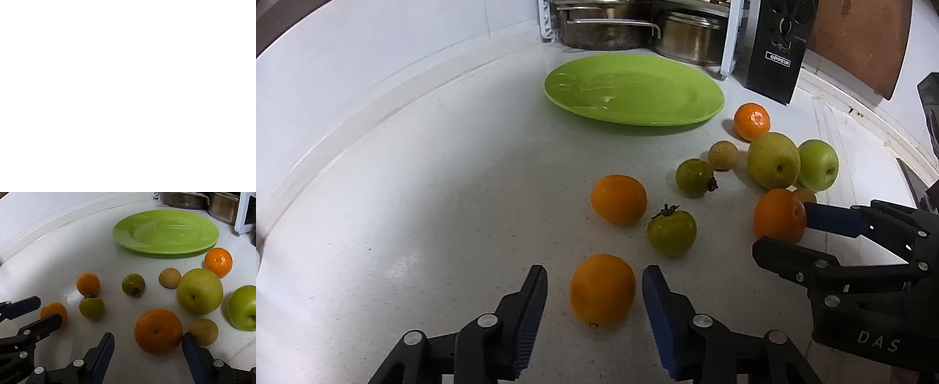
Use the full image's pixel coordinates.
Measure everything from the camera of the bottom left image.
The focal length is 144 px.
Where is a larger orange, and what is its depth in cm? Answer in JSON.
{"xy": [158, 331], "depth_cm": 11.1}
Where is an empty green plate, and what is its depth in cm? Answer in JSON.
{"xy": [166, 231], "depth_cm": 27.9}
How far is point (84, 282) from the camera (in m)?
0.169
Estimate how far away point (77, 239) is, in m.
0.314
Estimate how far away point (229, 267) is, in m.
0.168
